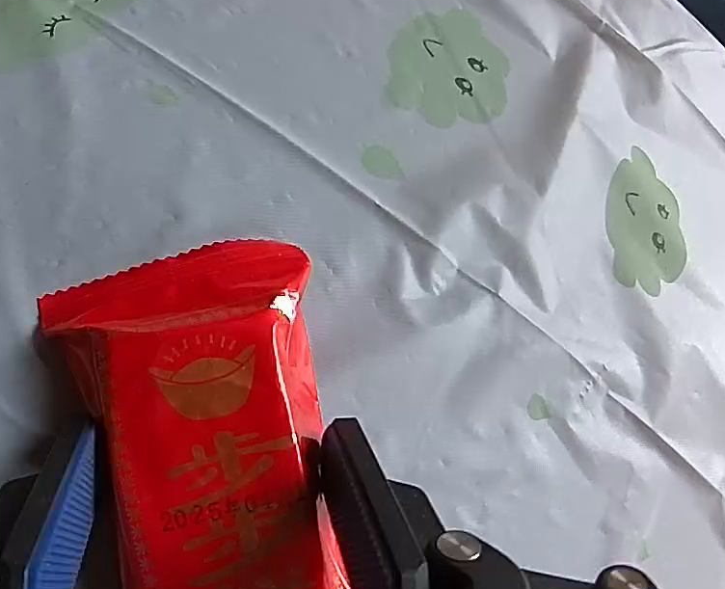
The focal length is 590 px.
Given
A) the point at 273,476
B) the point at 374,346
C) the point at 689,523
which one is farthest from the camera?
the point at 689,523

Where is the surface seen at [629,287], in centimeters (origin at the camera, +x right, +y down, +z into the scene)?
(9.2, -0.1, 18.8)

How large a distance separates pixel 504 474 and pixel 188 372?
8.6 cm

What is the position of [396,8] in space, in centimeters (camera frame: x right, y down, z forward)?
(1.7, -10.2, 19.6)

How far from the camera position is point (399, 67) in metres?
0.184

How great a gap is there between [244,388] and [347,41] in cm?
12.4

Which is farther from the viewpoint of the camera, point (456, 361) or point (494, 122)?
point (494, 122)

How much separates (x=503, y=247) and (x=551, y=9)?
135 mm

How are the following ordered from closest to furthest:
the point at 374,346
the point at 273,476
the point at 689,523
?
the point at 273,476, the point at 374,346, the point at 689,523

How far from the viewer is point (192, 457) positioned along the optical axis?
4.06 inches

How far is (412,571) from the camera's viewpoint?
7.6 cm

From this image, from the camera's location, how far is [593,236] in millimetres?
189

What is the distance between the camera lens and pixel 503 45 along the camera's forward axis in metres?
0.210

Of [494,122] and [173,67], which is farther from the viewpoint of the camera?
[494,122]

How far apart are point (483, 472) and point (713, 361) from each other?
0.115 m

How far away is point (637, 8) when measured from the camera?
0.272m

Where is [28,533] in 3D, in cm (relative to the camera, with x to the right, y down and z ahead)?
(-4.6, 3.6, 7.0)

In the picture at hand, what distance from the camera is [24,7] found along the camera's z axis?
0.469ft

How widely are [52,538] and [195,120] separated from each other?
113mm

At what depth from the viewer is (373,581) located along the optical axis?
3.20 inches

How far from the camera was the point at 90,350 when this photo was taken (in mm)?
108

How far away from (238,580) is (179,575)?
0.036ft

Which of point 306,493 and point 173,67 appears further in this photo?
point 173,67
